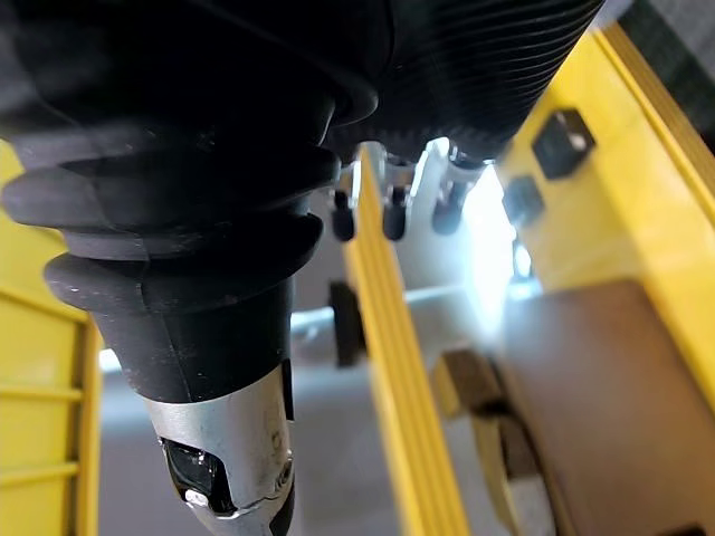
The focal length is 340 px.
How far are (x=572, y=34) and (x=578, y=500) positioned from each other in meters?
0.672

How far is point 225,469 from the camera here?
2.97 inches

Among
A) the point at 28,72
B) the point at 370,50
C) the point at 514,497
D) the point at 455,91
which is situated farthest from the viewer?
the point at 514,497

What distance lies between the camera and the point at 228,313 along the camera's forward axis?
0.201 ft

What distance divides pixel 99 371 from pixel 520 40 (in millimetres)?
750

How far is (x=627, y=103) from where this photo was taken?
57.0 cm

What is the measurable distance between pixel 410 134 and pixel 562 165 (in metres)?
0.778

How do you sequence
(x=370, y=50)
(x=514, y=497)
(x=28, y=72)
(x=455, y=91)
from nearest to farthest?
(x=28, y=72)
(x=370, y=50)
(x=455, y=91)
(x=514, y=497)

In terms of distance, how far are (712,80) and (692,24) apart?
0.115m

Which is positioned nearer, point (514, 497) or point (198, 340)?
point (198, 340)

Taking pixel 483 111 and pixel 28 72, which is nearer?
pixel 28 72

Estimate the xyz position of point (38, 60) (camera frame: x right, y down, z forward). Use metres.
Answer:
(-0.035, -0.025, 0.038)

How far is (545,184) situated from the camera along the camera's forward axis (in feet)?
2.544

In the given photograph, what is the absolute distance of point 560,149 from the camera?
0.699 meters

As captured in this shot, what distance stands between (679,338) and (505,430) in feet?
1.129

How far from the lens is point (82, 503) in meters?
0.525

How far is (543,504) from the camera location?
49.9 cm

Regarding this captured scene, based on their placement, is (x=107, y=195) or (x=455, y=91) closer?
(x=107, y=195)

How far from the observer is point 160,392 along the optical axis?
0.067 metres

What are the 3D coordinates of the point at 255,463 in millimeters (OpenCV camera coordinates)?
(-22, 43, 79)

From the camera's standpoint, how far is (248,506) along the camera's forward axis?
84mm

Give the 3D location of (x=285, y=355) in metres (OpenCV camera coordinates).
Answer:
(-0.014, 0.017, 0.076)

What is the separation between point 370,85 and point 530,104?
5.6 centimetres
